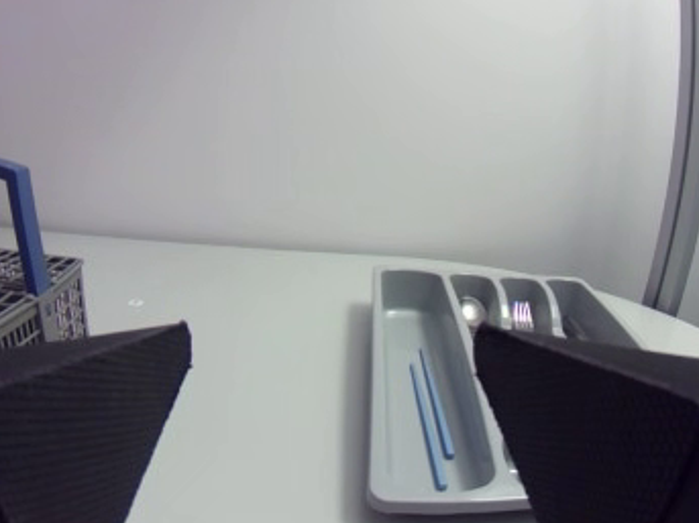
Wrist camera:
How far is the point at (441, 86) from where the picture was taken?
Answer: The depth of the point at (441, 86) is 74.5 cm.
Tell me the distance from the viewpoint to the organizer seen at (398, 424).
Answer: The organizer seen at (398, 424) sits 37.1 cm from the camera.
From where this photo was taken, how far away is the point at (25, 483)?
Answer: The depth at the point at (25, 483) is 5.0 cm.
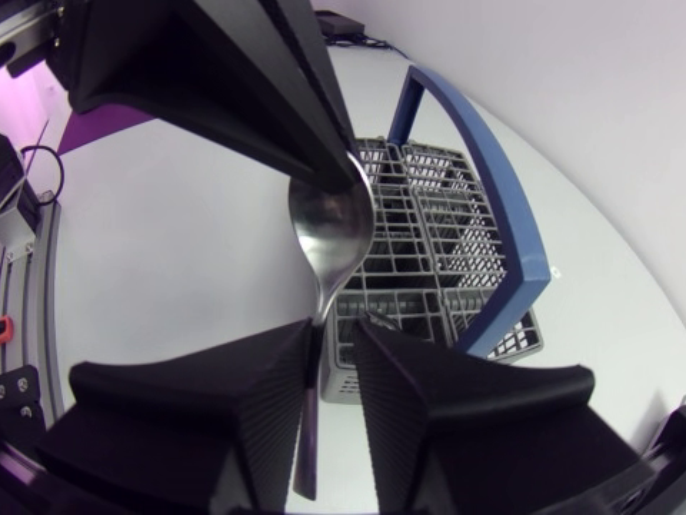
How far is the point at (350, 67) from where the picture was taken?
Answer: The depth of the point at (350, 67) is 70.4 cm.
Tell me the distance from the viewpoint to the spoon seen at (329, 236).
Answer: The spoon seen at (329, 236) sits 10.5 cm from the camera.
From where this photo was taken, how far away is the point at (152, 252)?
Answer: The depth at the point at (152, 252) is 33.4 cm.
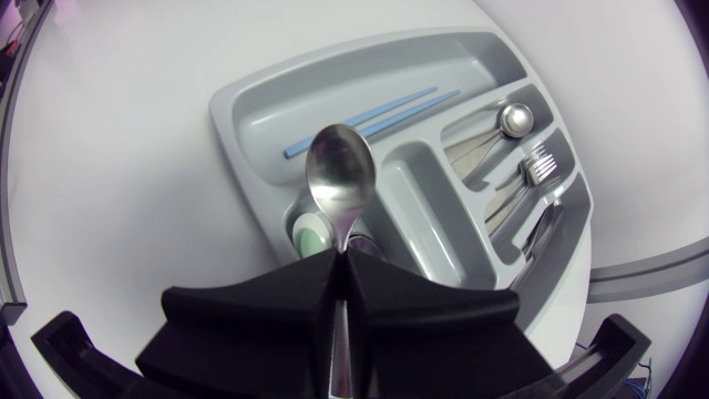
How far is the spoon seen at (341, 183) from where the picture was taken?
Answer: The depth of the spoon seen at (341, 183) is 10.8 cm.
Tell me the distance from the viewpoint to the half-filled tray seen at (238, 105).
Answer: The half-filled tray seen at (238, 105) sits 15.4 cm from the camera.
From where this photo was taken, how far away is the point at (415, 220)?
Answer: The depth at the point at (415, 220) is 18.1 cm.
